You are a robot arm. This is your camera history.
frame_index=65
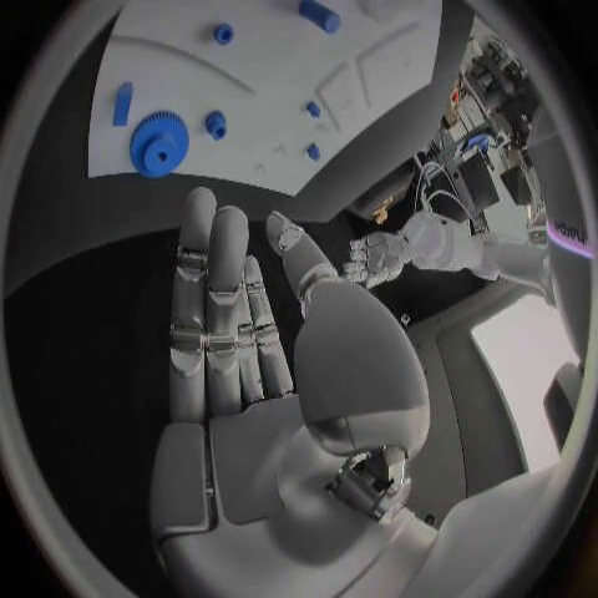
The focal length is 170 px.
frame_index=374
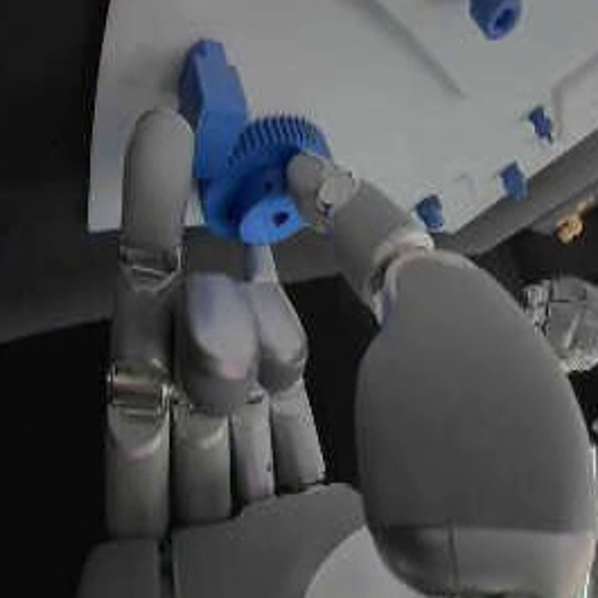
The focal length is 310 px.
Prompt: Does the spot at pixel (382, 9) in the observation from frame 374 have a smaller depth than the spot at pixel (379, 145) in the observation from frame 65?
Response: yes

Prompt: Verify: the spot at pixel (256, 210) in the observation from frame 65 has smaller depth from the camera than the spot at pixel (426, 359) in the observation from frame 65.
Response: yes

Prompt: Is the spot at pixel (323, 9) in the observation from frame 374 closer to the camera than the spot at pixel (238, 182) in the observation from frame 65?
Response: yes

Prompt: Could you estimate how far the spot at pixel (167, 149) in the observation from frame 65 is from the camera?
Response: 10.7 centimeters

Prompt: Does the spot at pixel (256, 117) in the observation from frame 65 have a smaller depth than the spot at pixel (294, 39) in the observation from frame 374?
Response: no

